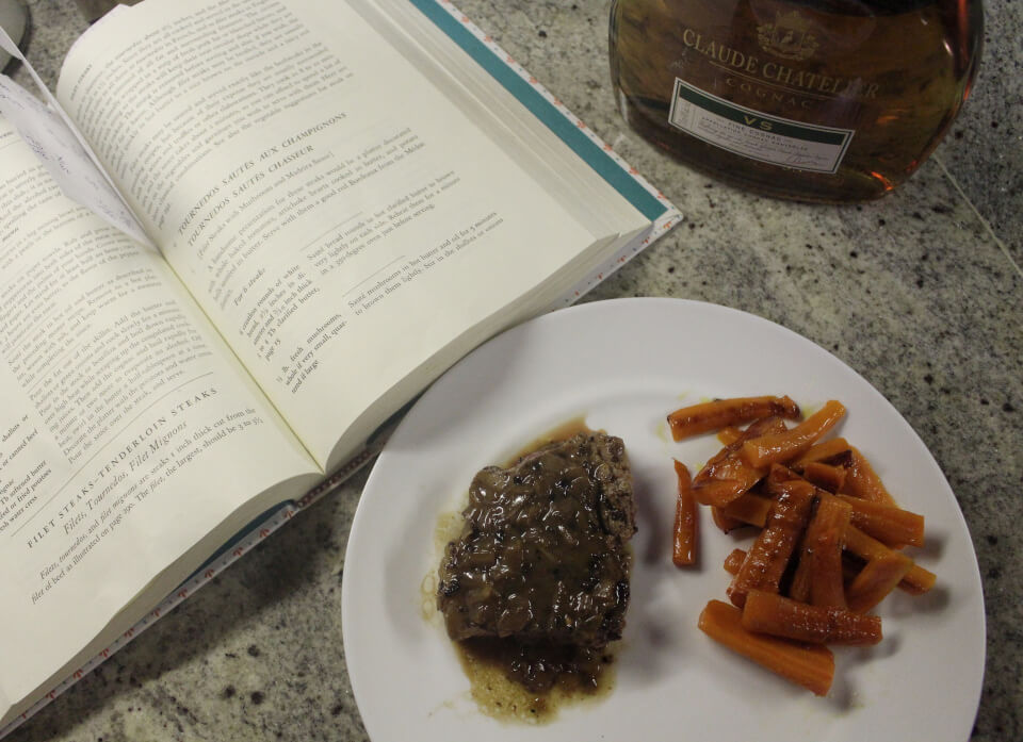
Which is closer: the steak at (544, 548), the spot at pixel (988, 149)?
The steak at (544, 548), by the look of it.
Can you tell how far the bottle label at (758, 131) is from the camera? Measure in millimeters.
The bottle label at (758, 131) sits about 455mm away.
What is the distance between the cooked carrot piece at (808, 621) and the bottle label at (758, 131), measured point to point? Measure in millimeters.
Around 209mm, point to point.
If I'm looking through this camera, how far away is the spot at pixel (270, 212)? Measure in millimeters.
I'd say 458mm.
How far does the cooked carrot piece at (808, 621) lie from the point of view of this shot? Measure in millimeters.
Close to 402mm.
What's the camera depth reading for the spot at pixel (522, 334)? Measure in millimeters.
The camera is 455mm from the spot at pixel (522, 334).
